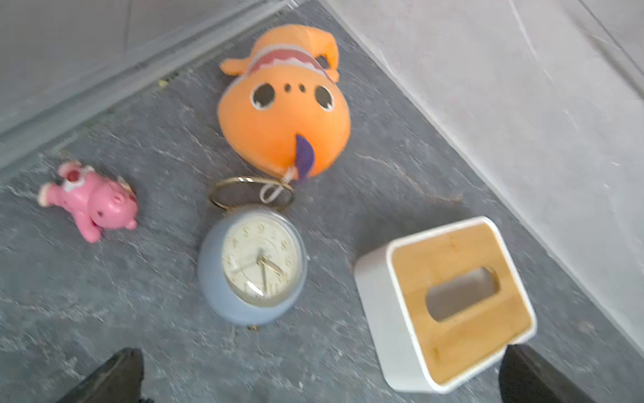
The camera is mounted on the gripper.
What distance is the blue clock @ 252,266 from the camera at in centimeters? Round it.
Answer:
29 cm
Length of the straight line joining the orange plush @ 283,106 and the point at 398,211 in centimeters? Round it.
Answer:
21 cm
Is the orange plush @ 283,106 out past 15 cm from the camera?
Answer:
yes
please estimate depth for the point at 202,267
Report lengths in centimeters. Round it.
Answer:
29 cm
Tell me the distance from the camera to the pink toy @ 89,203. Report lengths in centimeters. Round it.
Answer:
27 cm
Give an estimate of the distance between the pink toy @ 89,203 and the blue clock @ 252,266. Report lengths in centimeters. Round it.
Answer:
13 cm
Need depth of the point at 30,218 from the camera. Report lengths in centimeters. Round it.
Answer:
27 cm
